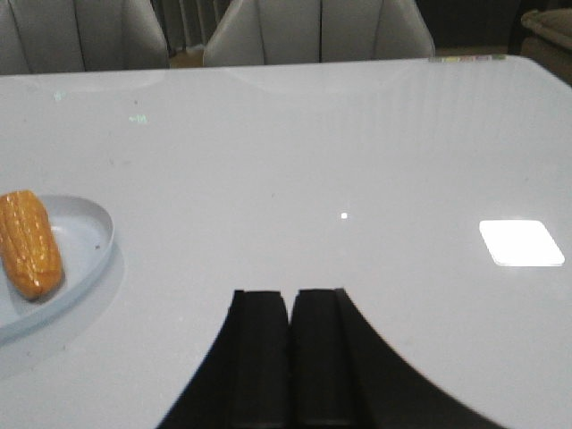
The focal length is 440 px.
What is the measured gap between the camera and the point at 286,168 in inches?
19.75

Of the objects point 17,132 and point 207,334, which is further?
point 17,132

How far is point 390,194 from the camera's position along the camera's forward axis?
17.46 inches

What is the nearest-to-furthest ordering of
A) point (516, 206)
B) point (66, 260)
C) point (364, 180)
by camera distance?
point (66, 260)
point (516, 206)
point (364, 180)

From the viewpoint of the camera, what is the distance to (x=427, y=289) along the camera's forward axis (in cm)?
33.3

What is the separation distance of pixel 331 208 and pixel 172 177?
18.8 cm

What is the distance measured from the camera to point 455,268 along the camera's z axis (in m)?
0.350

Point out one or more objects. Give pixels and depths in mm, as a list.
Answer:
- plate [90, 234]: 413 mm

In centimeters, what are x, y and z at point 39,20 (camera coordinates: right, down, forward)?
(-60.8, -46.0, 110.9)

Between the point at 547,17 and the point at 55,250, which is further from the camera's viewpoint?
the point at 547,17

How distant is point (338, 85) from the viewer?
732 millimetres

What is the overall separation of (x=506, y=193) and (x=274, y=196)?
0.228m

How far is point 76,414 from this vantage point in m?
0.263

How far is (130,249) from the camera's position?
39.2 centimetres

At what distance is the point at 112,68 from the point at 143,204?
82.9cm

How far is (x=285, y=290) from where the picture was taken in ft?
1.110

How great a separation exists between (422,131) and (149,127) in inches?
14.53

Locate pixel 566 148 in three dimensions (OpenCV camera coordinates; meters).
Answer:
(0.321, -0.063, 0.503)
